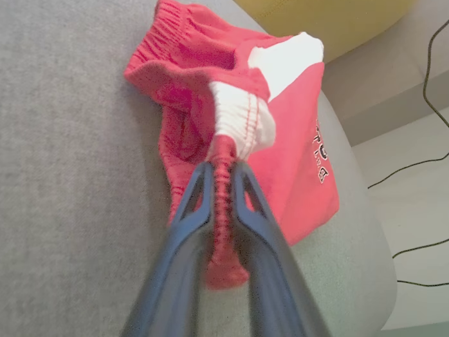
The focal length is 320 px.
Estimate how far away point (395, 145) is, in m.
0.910
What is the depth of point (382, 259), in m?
0.517
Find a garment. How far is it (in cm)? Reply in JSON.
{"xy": [239, 93], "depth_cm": 10.9}
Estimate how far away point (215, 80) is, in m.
0.113
